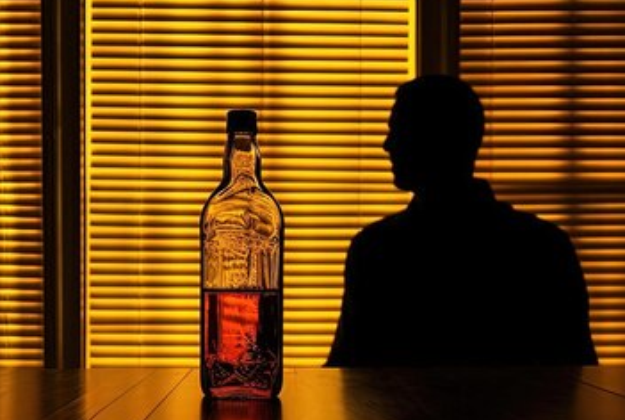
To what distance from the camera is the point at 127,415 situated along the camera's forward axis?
3.37 ft

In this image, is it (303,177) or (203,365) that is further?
(303,177)

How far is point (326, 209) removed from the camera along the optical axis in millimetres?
3143

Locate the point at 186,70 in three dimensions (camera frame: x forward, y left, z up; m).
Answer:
(3.12, 0.39, 0.43)

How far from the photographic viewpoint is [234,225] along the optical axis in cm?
121

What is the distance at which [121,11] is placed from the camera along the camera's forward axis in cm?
310

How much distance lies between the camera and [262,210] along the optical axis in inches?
47.3

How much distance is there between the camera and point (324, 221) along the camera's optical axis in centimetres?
314

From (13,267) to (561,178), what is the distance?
1.74 m

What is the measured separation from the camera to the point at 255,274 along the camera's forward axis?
4.07 ft

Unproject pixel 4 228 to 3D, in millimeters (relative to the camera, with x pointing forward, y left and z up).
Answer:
(3068, 956, -57)

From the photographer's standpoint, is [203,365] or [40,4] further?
[40,4]

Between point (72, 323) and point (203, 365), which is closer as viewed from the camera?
point (203, 365)

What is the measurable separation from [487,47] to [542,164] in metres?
0.41

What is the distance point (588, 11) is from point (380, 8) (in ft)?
2.12

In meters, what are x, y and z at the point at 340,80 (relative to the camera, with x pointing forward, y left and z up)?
(3.16, -0.09, 0.40)

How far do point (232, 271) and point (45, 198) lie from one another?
1.96 m

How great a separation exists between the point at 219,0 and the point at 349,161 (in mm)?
639

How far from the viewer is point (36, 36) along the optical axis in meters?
3.08

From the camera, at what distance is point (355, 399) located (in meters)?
1.15

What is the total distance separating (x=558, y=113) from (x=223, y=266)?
2.20 m
